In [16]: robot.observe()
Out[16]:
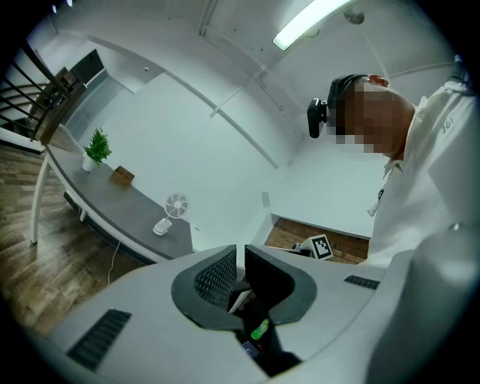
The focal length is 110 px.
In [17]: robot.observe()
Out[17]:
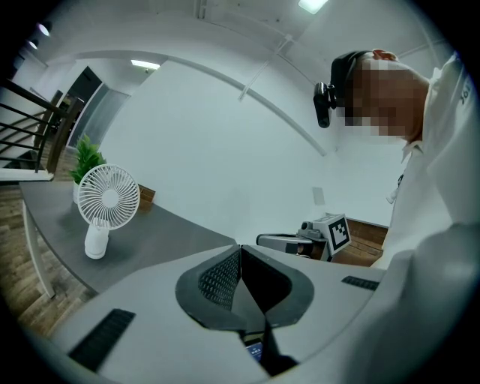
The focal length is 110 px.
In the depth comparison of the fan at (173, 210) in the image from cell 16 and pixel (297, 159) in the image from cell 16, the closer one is the fan at (173, 210) in the image from cell 16.
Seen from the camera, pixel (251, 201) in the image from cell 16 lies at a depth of 1.61 m.
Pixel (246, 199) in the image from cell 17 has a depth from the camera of 1.04 m.
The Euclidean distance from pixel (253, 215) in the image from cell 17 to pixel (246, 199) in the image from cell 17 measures 0.17 m.
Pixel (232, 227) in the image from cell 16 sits 1.49 m from the camera.
